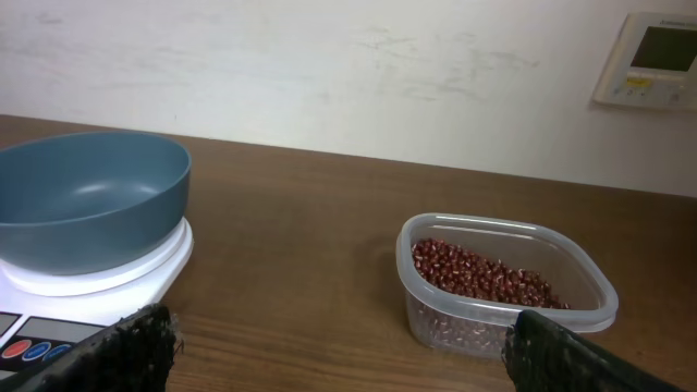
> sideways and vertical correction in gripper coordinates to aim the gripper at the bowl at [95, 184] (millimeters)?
261 mm left and 69 mm down
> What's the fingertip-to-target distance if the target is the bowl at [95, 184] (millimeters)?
Approximately 375 mm
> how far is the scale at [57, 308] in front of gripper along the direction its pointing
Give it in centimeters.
Approximately 13.3 cm
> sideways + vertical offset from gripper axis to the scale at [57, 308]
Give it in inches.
8.7 in left and 4.6 in down
